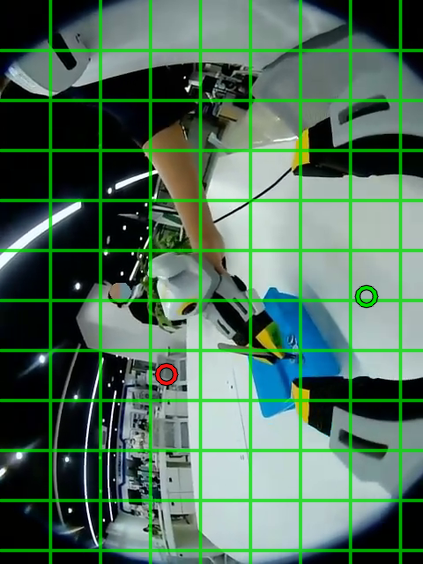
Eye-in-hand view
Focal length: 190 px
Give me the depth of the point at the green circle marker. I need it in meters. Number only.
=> 0.16
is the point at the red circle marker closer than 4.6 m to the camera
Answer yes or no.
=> Yes
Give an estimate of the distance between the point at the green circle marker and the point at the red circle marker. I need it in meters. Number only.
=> 2.90
